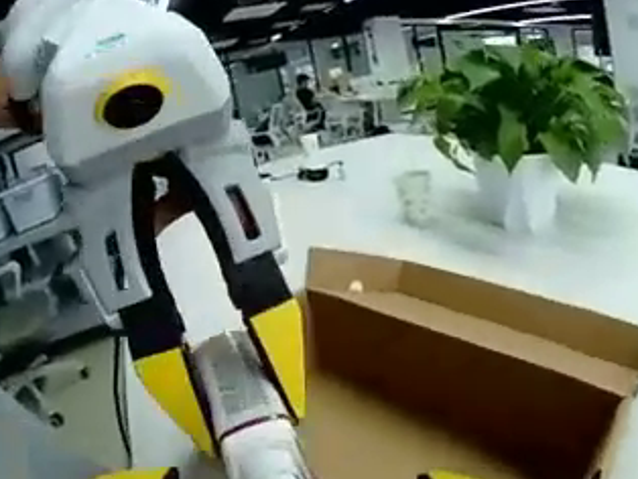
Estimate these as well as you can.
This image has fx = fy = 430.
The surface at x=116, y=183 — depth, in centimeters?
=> ~17.3 centimeters.
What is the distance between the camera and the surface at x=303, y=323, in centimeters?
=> ~39.4 centimeters.
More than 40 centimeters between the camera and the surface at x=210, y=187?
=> Nope.
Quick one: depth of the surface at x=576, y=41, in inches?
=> ~186.2 inches.
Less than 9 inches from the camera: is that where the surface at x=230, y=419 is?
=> Yep.
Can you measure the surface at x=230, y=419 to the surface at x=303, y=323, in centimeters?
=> ~25.6 centimeters.
